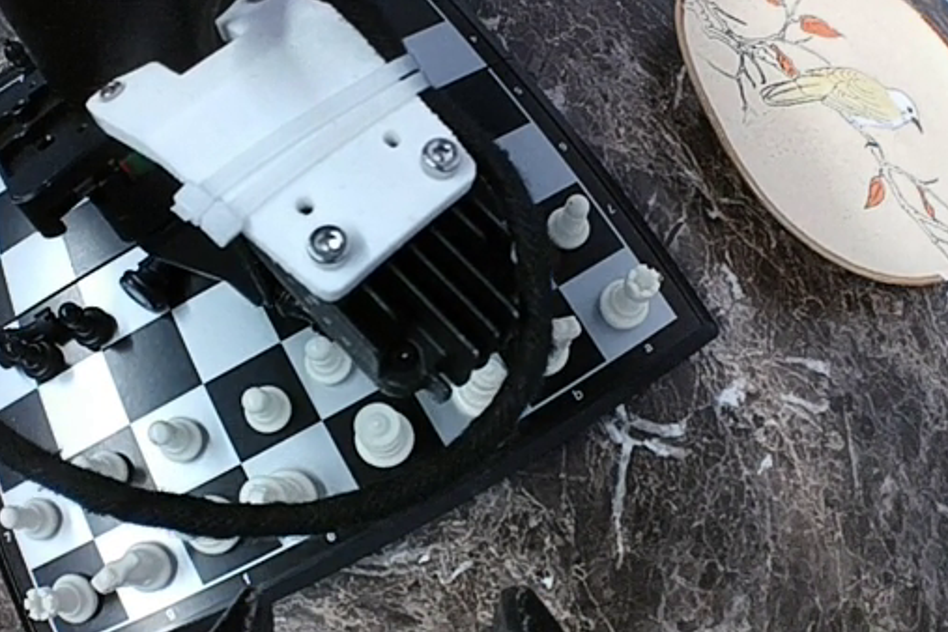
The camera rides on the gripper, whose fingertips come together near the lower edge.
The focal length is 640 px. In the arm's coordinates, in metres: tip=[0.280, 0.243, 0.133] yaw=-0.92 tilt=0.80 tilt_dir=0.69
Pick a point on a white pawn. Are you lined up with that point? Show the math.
White pawn: pixel (36, 517)
Where the gripper would land, going straight down: (400, 566)
Error right in the picture ~ -0.129 m
Error up in the picture ~ 0.010 m
Picture right, in the arm's axes = (cos(yaw), sin(yaw)) = (cos(-0.92), sin(-0.92)) = (0.606, -0.796)
Picture up, in the arm's axes = (-sin(yaw), cos(yaw)) = (0.796, 0.606)
Move = error right * picture right + error up * picture up = -0.129 * (0.606, -0.796) + 0.010 * (0.796, 0.606) = (-0.070, 0.109) m
Goal = tip + move = (0.280, 0.243) + (-0.070, 0.109) = (0.210, 0.352) m
Distance to move = sqrt((-0.070)**2 + 0.109**2) = 0.130 m
Lined up (within 0.02 m)? 0.130 >= 0.02, so no
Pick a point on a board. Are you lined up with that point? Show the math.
Board: pixel (186, 361)
Where the gripper would land, going straight down: (400, 566)
Error right in the picture ~ -0.076 m
Error up in the picture ~ 0.070 m
Picture right, in the arm's axes = (cos(yaw), sin(yaw)) = (cos(-0.92), sin(-0.92)) = (0.606, -0.796)
Picture up, in the arm's axes = (-sin(yaw), cos(yaw)) = (0.796, 0.606)
Move = error right * picture right + error up * picture up = -0.076 * (0.606, -0.796) + 0.070 * (0.796, 0.606) = (0.010, 0.103) m
Goal = tip + move = (0.280, 0.243) + (0.010, 0.103) = (0.290, 0.346) m
Distance to move = sqrt(0.010**2 + 0.103**2) = 0.103 m
Lined up (within 0.02 m)? 0.103 >= 0.02, so no
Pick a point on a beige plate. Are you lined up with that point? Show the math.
Beige plate: pixel (851, 114)
Where the gripper would land, going straight down: (400, 566)
Error right in the picture ~ 0.224 m
Error up in the picture ~ 0.184 m
Picture right, in the arm's axes = (cos(yaw), sin(yaw)) = (cos(-0.92), sin(-0.92)) = (0.606, -0.796)
Picture up, in the arm's axes = (-sin(yaw), cos(yaw)) = (0.796, 0.606)
Move = error right * picture right + error up * picture up = 0.224 * (0.606, -0.796) + 0.184 * (0.796, 0.606) = (0.282, -0.067) m
Goal = tip + move = (0.280, 0.243) + (0.282, -0.067) = (0.562, 0.176) m
Distance to move = sqrt(0.282**2 + (-0.067)**2) = 0.290 m
Lined up (within 0.02 m)? 0.290 >= 0.02, so no
